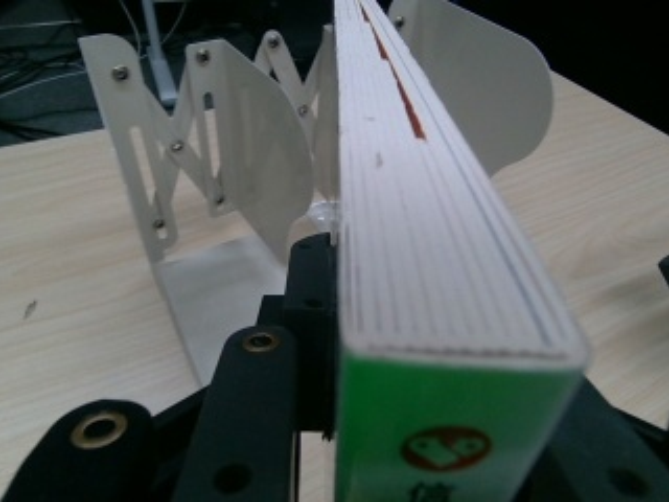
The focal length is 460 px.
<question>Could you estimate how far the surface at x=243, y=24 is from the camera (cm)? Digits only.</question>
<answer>211.9</answer>
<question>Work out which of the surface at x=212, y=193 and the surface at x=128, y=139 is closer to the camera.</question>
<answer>surface at x=128, y=139</answer>
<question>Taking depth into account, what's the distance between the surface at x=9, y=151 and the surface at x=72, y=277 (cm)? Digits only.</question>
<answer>19.0</answer>
